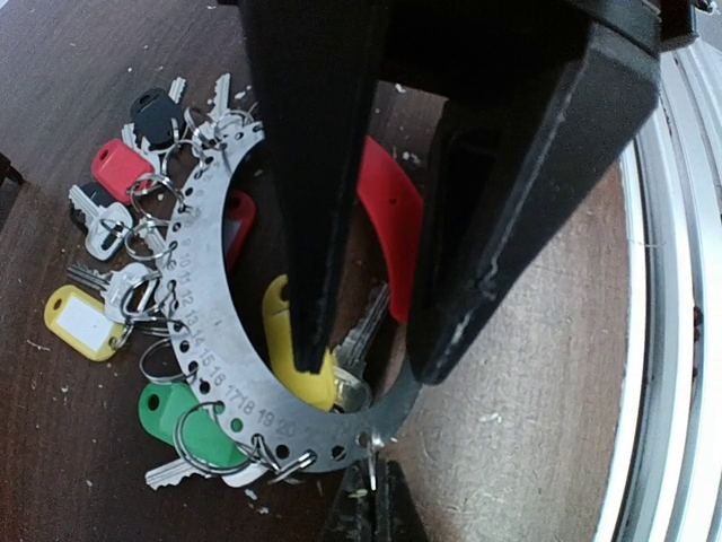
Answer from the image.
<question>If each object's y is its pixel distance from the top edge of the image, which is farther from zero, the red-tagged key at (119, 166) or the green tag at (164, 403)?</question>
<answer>the green tag</answer>
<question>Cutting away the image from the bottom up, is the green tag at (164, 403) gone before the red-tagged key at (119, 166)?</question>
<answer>yes</answer>
